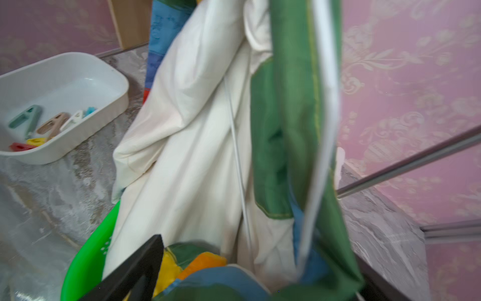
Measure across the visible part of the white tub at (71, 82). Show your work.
Actual span: about 19.0 cm
Opposite edges: (43, 60), (74, 147)
Span in pixels = sqrt((74 - 43)^2 + (147 - 60)^2) = 92 px
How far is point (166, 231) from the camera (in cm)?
15.9
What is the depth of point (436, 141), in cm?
45.1
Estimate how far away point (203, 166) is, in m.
0.168
